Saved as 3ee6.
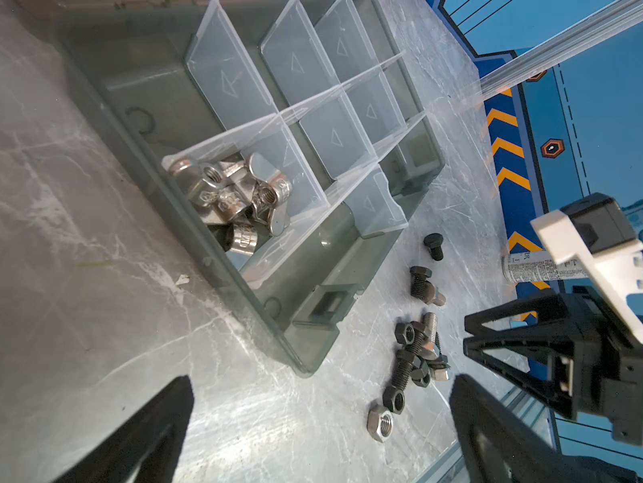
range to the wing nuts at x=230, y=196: 0.17 m
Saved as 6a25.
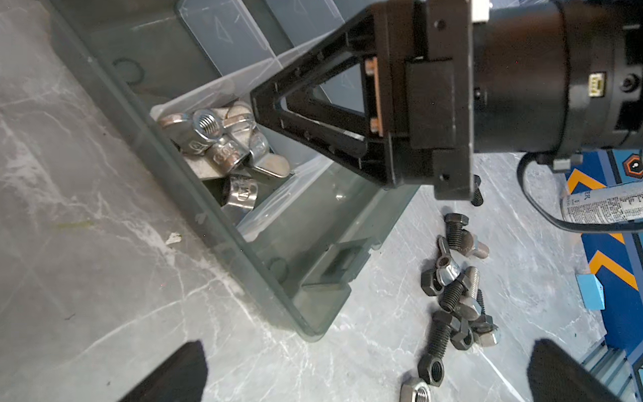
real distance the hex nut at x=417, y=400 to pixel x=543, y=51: 0.26 m
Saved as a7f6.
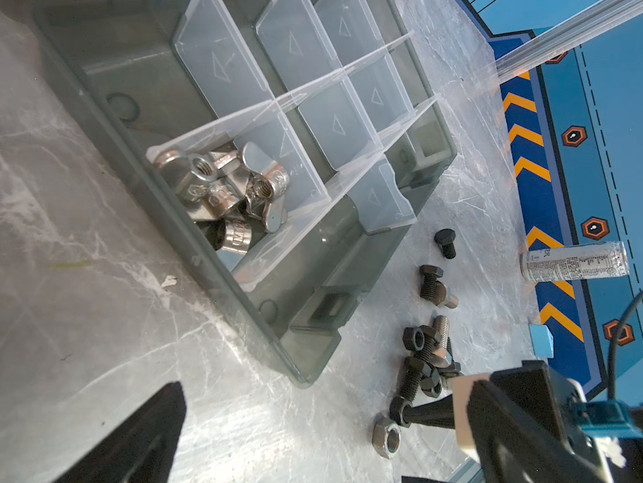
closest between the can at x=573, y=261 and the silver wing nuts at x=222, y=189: the silver wing nuts
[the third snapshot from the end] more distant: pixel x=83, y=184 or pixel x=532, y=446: pixel x=83, y=184
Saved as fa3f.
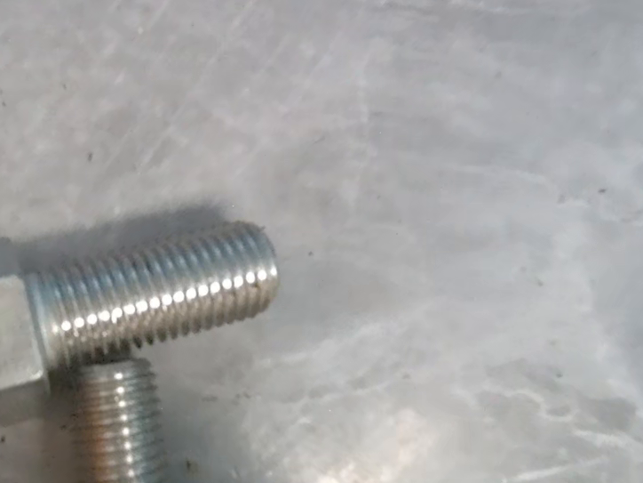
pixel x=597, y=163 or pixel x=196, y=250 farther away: pixel x=597, y=163
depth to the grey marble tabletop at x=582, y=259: 0.14 m
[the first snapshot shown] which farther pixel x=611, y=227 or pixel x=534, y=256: pixel x=534, y=256
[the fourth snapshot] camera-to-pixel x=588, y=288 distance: 0.14 m
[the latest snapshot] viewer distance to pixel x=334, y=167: 0.12 m
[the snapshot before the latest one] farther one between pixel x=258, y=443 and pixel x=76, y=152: pixel x=258, y=443
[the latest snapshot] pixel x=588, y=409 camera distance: 0.14 m
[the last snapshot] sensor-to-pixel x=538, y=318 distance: 0.13 m
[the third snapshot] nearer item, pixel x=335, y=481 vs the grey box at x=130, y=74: the grey box at x=130, y=74
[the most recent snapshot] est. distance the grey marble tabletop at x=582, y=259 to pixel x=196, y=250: 0.08 m
